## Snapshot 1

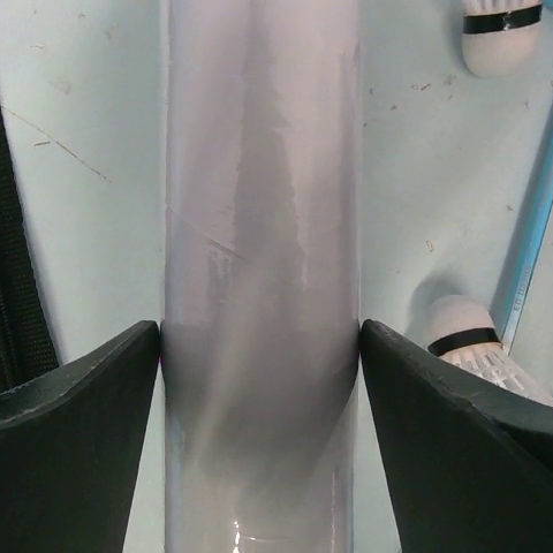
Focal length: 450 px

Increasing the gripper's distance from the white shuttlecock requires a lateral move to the left.
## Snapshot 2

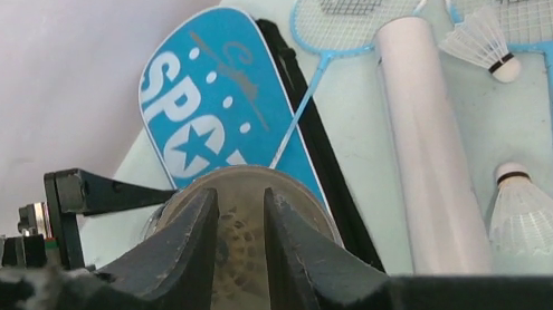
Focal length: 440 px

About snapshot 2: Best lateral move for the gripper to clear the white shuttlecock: left.
